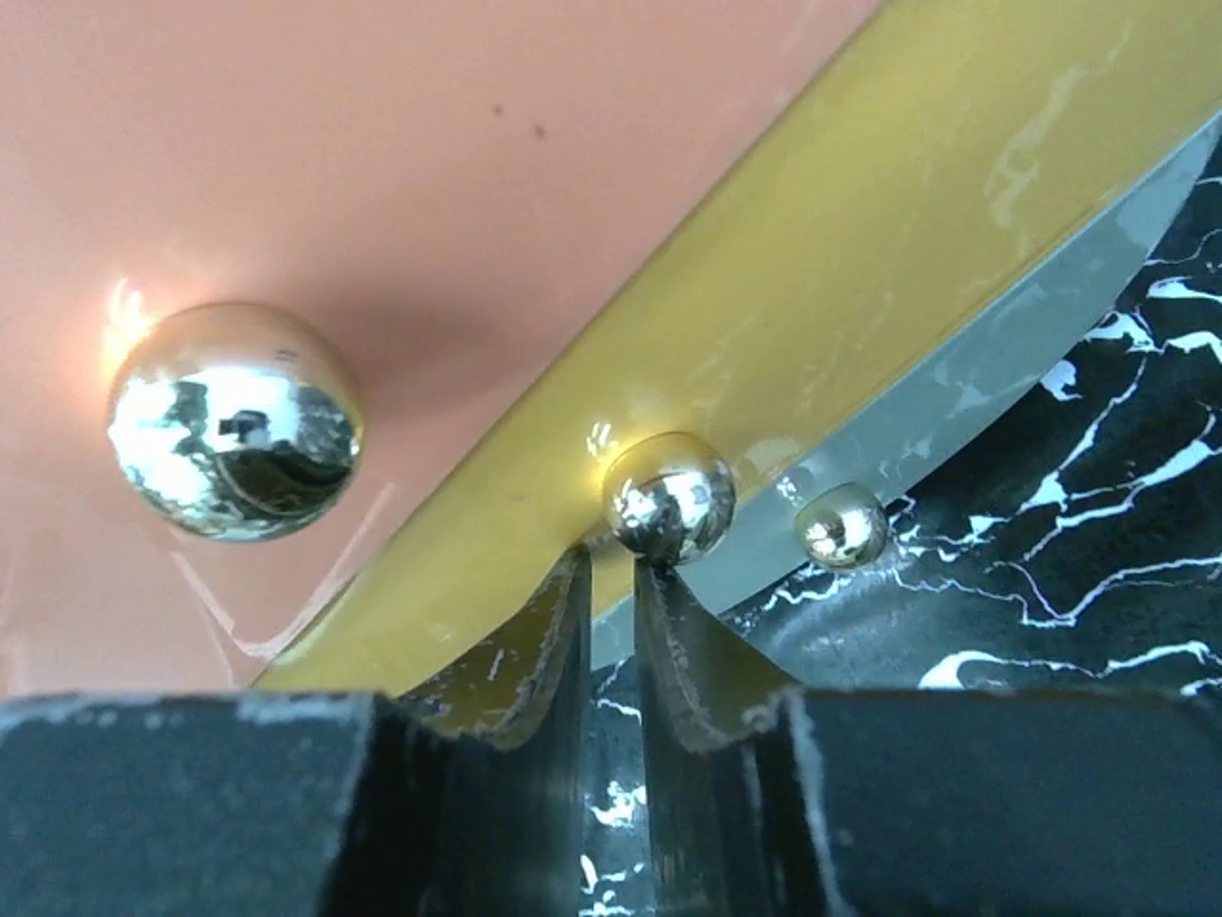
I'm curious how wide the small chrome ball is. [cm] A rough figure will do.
2 centimeters.

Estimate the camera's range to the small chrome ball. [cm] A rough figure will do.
12 centimeters.

